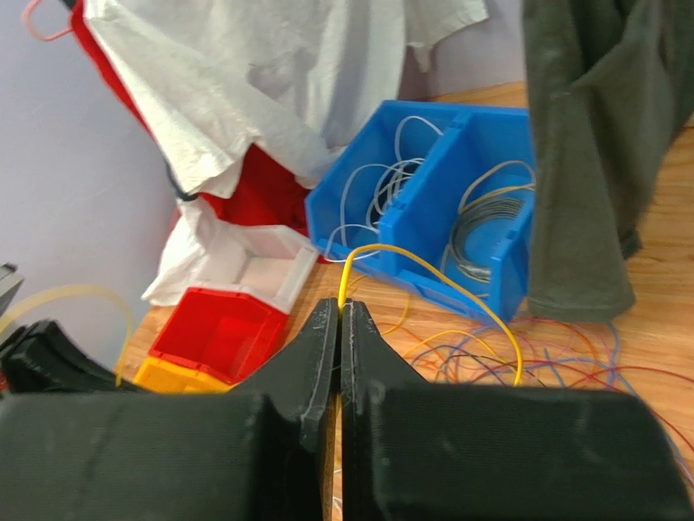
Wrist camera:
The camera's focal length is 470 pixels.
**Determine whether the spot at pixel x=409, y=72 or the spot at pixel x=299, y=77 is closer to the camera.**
The spot at pixel x=299, y=77

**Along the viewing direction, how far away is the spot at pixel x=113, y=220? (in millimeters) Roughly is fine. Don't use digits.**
Eight hundred ninety-four millimetres

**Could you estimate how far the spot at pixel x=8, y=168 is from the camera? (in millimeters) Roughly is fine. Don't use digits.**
Seven hundred fifty-three millimetres

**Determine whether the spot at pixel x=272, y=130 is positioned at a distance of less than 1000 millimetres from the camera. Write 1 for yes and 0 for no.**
1

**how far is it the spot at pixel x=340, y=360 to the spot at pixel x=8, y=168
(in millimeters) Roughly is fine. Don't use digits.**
Eight hundred seventy-eight millimetres

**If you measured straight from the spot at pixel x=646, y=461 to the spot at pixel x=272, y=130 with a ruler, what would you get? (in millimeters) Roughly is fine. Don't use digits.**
Five hundred eighty-seven millimetres

